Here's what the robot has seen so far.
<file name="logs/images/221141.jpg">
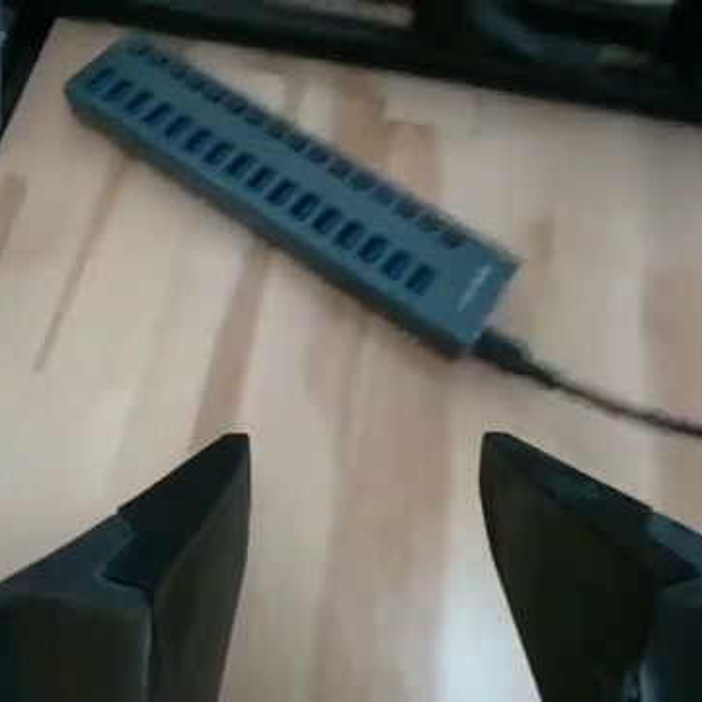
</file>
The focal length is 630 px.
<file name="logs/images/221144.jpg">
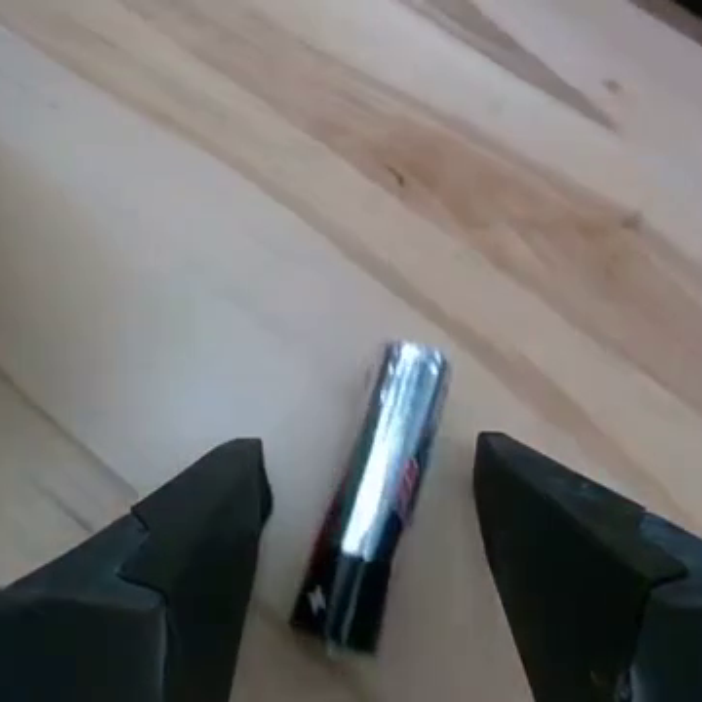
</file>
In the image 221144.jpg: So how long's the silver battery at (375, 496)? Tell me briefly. Taking its longest dimension, the silver battery at (375, 496) measures about 5.1 cm.
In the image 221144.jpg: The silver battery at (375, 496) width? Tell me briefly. From the image, the width of the silver battery at (375, 496) is estimated at 1.3 cm.
